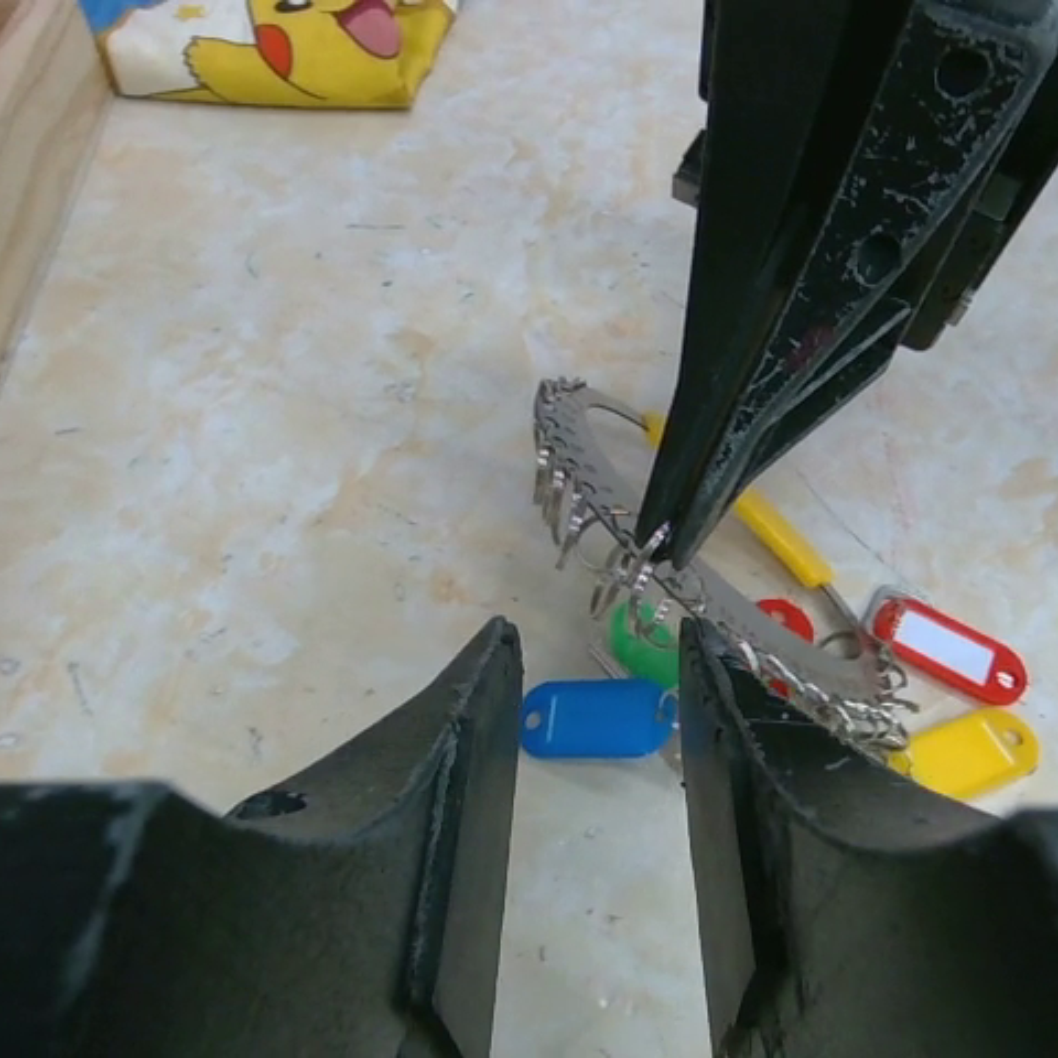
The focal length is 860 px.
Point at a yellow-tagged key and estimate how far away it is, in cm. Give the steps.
Pixel: (964, 759)
Edge pixels: (951, 722), (980, 793)
Apparent span = √((980 - 951)² + (793 - 722)²) = 77 px
Physical span ≈ 2.1 cm
Distance from the camera = focal length × physical span / apparent span = 860 × 2.1 / 77 = 23.5 cm
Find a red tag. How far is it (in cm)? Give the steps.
Pixel: (977, 666)
Edge pixels: (873, 612), (1024, 690)
Apparent span = √((1024 - 873)² + (690 - 612)²) = 170 px
Physical span ≈ 5.0 cm
Distance from the camera = focal length × physical span / apparent span = 860 × 5.0 / 170 = 25.3 cm
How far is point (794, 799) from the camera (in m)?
0.074
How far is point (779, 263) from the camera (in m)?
0.164
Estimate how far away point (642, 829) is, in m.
0.235
